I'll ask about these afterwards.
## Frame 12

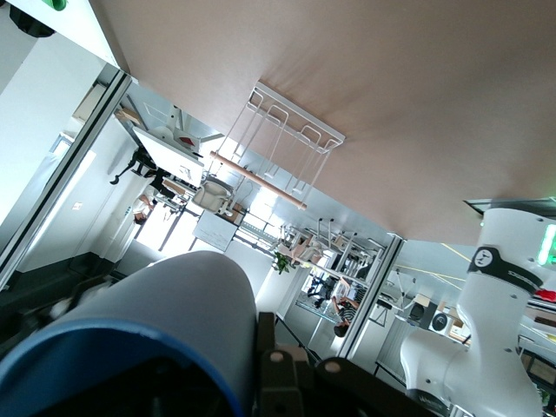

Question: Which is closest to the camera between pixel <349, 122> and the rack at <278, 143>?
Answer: Pixel <349, 122>

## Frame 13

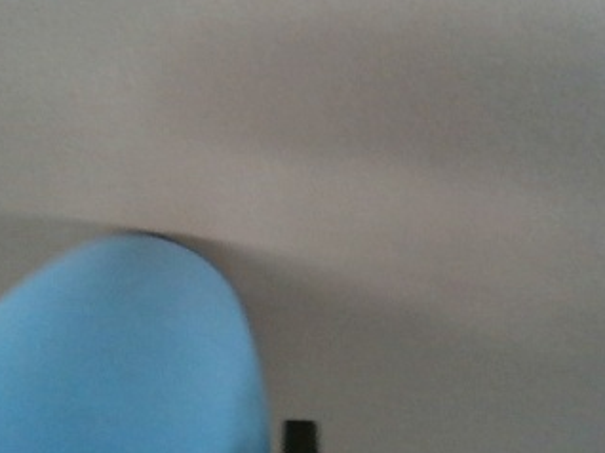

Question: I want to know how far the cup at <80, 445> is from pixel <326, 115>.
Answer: 93 millimetres

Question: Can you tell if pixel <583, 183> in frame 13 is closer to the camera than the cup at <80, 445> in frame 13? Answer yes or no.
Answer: No

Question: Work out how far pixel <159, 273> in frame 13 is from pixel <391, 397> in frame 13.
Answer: 74 millimetres

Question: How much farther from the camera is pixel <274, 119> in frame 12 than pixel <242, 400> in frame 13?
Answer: 677 millimetres

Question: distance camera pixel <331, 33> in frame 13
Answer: 163 millimetres

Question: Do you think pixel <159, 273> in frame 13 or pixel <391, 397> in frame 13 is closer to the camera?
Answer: Pixel <159, 273> in frame 13

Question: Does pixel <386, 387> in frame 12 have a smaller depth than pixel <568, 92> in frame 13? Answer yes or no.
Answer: Yes

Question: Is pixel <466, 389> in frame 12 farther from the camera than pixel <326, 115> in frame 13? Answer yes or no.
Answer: Yes

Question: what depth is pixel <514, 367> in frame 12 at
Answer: 598 millimetres

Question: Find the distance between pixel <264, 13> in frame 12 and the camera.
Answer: 494 millimetres

